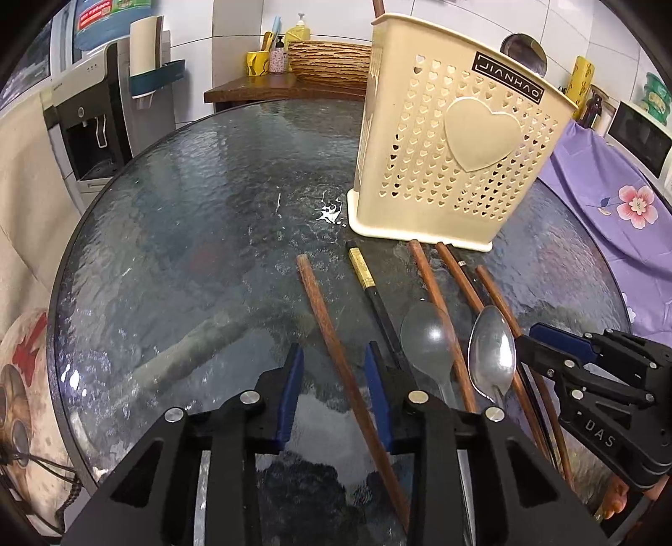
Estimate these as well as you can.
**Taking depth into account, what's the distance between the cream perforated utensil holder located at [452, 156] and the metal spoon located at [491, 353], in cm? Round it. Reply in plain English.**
Taking depth into account, the cream perforated utensil holder located at [452, 156] and the metal spoon located at [491, 353] are 12 centimeters apart.

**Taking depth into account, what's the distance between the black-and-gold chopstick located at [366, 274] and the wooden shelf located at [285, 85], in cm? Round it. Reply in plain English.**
Taking depth into account, the black-and-gold chopstick located at [366, 274] and the wooden shelf located at [285, 85] are 68 centimeters apart.

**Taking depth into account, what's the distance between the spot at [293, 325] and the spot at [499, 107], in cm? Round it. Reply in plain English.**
Taking depth into account, the spot at [293, 325] and the spot at [499, 107] are 18 centimeters apart.

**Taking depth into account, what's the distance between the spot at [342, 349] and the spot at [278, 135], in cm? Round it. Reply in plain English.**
Taking depth into account, the spot at [342, 349] and the spot at [278, 135] are 30 centimeters apart.

